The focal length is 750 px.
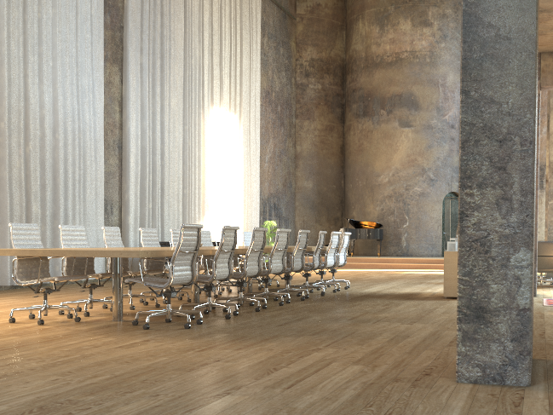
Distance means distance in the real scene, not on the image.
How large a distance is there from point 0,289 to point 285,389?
9.65m

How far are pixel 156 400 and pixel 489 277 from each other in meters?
2.07

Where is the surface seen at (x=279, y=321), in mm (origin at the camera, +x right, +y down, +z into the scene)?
(27, 1217, 7930)

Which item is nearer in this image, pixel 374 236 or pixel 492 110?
pixel 492 110

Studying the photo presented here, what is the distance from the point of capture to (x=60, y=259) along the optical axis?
13900mm

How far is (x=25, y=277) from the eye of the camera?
25.9 feet

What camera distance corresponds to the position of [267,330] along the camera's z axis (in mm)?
7176

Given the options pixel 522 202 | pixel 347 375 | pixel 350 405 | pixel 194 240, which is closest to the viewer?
pixel 350 405

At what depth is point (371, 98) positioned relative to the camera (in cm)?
2663

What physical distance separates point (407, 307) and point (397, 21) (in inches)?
723

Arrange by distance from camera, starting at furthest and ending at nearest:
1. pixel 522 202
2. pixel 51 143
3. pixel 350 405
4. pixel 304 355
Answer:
pixel 51 143
pixel 304 355
pixel 522 202
pixel 350 405

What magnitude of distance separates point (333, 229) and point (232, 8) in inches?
374

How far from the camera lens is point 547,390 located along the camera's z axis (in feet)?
13.7

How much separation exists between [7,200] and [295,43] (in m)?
16.7

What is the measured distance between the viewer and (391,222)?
1020 inches

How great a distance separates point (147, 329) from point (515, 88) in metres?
4.32

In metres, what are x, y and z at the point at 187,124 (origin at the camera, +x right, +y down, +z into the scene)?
(-2.15, -2.00, 18.87)

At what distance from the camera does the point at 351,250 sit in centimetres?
2577

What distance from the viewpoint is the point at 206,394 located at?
417 centimetres

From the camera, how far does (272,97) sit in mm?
25213

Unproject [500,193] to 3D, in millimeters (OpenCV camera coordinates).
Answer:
(1346, -89, 4432)

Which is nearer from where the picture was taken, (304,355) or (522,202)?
(522,202)

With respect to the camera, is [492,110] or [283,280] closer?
[492,110]
